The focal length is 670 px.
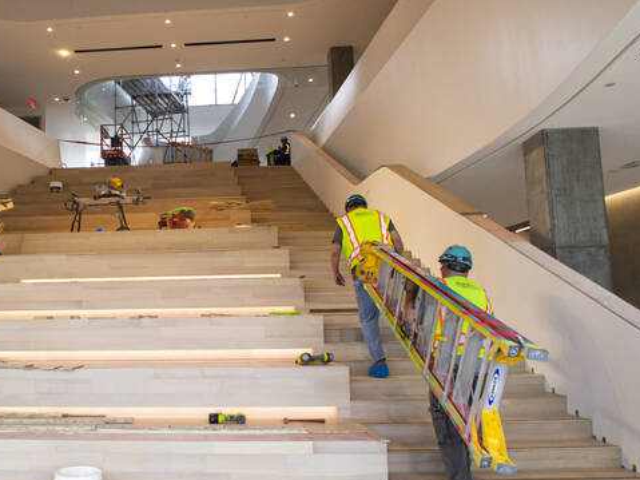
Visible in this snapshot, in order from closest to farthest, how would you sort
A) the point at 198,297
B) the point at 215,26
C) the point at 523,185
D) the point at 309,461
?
the point at 309,461 → the point at 198,297 → the point at 523,185 → the point at 215,26

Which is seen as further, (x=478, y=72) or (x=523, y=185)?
(x=523, y=185)

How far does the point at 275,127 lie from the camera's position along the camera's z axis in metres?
25.1

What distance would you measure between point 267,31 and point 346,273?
10.3 meters

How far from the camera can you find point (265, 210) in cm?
1085

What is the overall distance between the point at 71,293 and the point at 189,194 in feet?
18.7

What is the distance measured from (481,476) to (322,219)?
21.5 feet

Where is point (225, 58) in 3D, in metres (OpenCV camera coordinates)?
(-2.33, -4.23, 15.65)

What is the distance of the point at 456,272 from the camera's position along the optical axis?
172 inches

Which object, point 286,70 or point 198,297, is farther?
point 286,70

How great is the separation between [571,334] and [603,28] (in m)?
2.03

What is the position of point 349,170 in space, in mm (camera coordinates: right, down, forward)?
(338, -1112, 11217)

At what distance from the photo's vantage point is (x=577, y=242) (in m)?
6.75

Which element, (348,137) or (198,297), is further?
(348,137)

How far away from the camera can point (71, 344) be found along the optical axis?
16.6 feet

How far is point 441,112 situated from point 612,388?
12.4 ft

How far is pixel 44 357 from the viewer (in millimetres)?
5067

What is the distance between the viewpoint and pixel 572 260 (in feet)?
22.2

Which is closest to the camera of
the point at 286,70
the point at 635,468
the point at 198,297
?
the point at 635,468

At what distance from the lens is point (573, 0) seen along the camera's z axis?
5.06 meters

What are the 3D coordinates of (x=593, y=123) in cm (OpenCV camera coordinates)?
(225, -100, 658)

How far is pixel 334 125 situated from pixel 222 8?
11.1 ft

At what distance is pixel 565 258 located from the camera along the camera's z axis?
6.72 metres
